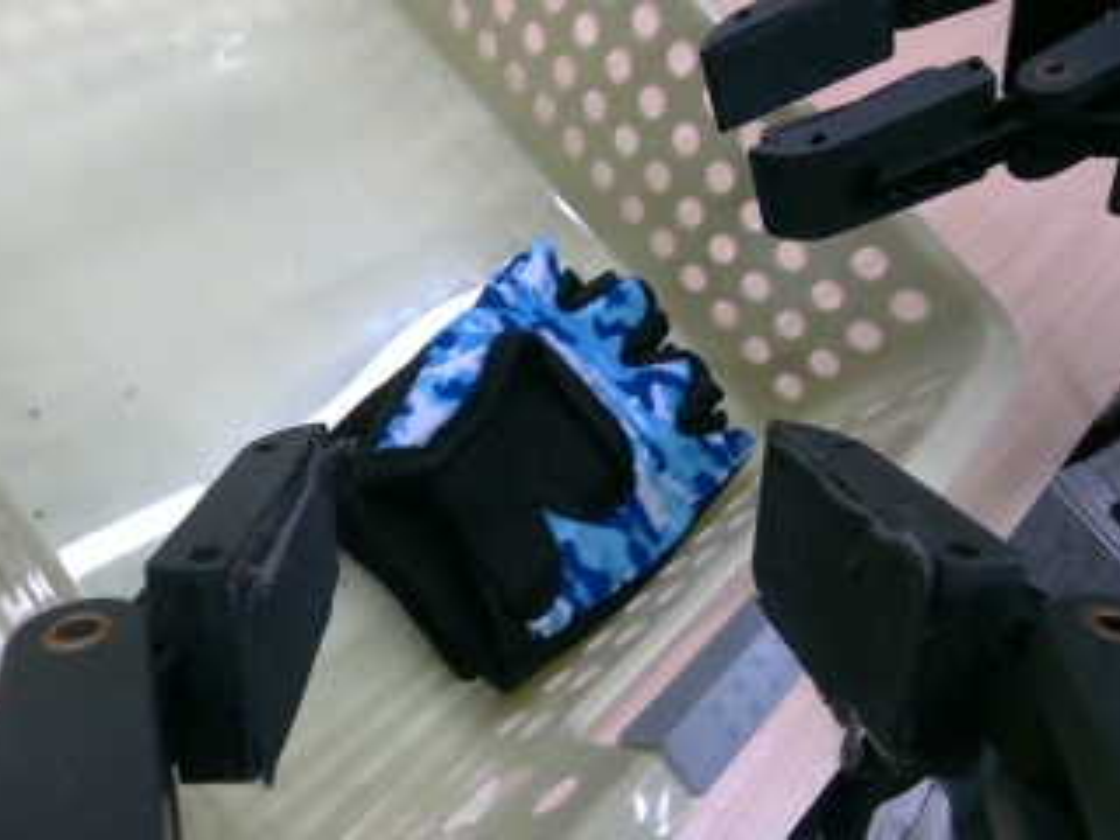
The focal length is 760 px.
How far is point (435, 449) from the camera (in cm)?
16.5
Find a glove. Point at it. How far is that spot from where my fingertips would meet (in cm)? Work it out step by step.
Where the fingertips would meet: at (555, 470), depth ~ 11.4 cm
Glove: at (547, 456), depth ~ 18.8 cm
Forward = object depth - fingertip depth = 18.8 - 11.4 = 7.4 cm
Right of the fingertips ~ 0.4 cm
Down from the fingertips ~ 0.1 cm
Distance = sqrt(forward**2 + right**2 + down**2) = sqrt(7.4**2 + 0.4**2 + 0.1**2) = 7.4 cm
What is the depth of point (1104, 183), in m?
0.393
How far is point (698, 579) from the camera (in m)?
0.174
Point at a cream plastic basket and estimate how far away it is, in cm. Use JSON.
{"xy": [117, 208], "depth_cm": 21.2}
